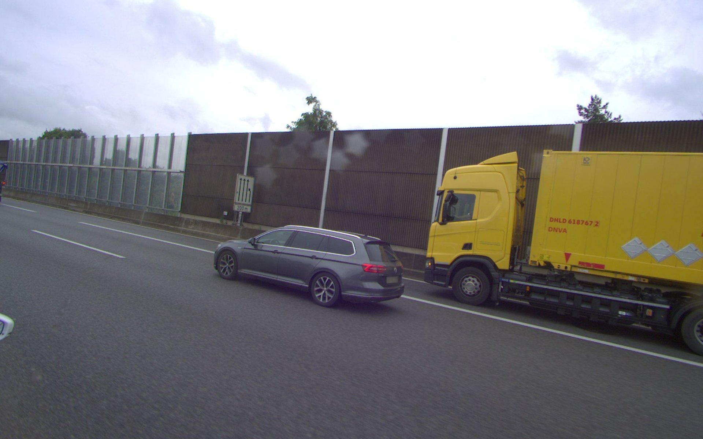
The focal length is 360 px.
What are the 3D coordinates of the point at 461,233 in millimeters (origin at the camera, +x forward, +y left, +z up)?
(9801, -2935, -119)

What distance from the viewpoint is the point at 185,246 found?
14156 millimetres

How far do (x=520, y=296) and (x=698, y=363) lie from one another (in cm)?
326

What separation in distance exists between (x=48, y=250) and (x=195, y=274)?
390cm

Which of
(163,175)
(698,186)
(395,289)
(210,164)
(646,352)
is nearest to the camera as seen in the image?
(395,289)

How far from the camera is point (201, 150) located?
2397cm

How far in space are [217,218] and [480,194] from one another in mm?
18152

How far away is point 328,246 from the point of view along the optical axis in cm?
700

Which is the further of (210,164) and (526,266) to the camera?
(210,164)

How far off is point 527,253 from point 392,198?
8.59 metres

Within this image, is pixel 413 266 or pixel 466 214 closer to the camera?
pixel 413 266

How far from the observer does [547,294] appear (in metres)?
8.73

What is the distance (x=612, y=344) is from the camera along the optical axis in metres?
7.16

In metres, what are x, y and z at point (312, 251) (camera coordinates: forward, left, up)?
(7.16, 0.80, -0.43)

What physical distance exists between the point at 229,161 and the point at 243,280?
15.8 metres

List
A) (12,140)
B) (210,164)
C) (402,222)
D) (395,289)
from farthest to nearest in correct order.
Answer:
(12,140), (210,164), (402,222), (395,289)

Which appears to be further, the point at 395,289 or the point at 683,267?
the point at 683,267

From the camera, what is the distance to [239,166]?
22088 mm

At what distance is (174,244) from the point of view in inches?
564

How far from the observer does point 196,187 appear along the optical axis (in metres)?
24.0

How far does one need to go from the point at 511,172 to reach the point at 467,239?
6.55ft

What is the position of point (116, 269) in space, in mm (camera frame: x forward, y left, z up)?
(7676, 5030, -831)

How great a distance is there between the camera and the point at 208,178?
23.5 metres
